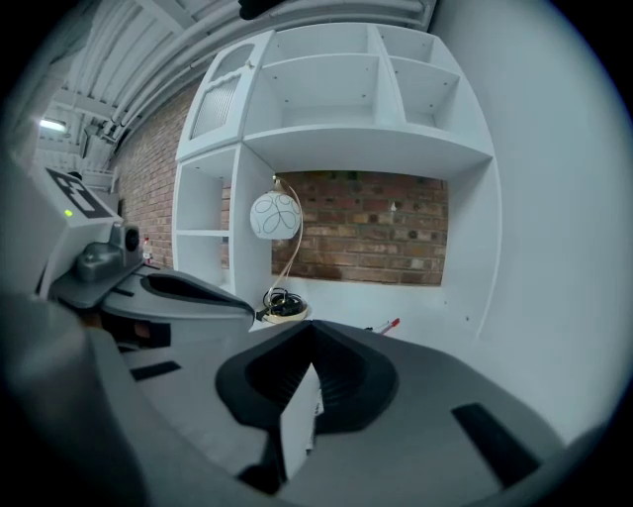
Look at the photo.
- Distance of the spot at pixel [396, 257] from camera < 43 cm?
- No
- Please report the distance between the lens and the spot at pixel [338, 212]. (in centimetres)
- 60.0 cm
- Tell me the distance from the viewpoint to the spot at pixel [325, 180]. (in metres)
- 0.596 m
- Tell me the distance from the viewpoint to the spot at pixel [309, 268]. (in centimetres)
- 64.7 cm
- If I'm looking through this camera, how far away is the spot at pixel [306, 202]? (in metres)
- 0.622 m
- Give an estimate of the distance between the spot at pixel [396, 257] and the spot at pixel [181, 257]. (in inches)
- 32.5 in
